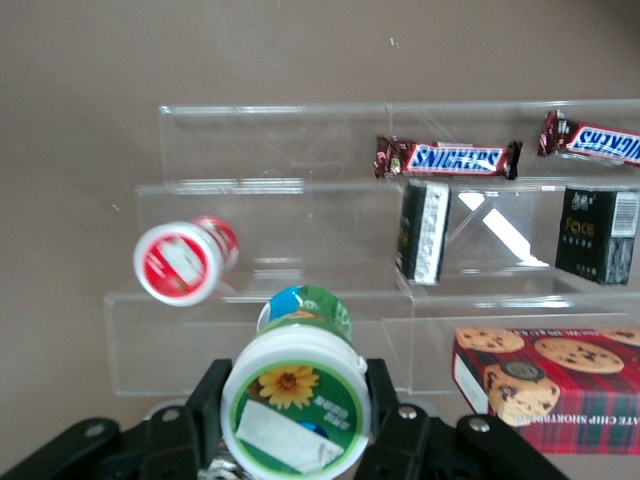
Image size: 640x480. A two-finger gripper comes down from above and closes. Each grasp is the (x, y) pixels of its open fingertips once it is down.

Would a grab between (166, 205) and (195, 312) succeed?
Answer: Yes

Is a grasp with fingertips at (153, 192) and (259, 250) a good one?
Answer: No

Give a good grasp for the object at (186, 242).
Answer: [[162, 211], [218, 302]]

